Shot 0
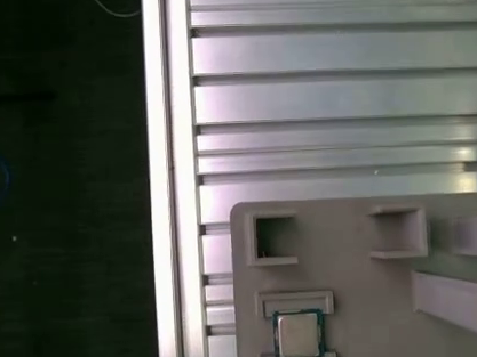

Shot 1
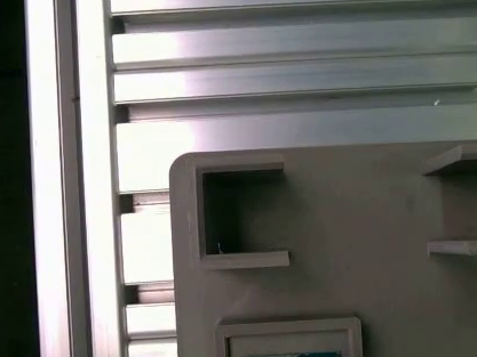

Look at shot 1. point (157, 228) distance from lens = 20 centimeters
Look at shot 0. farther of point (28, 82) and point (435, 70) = point (28, 82)
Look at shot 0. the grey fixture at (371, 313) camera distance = 34 centimeters
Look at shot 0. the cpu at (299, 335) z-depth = 33 centimeters
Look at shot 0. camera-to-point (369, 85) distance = 37 centimeters
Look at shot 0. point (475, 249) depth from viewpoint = 31 centimeters
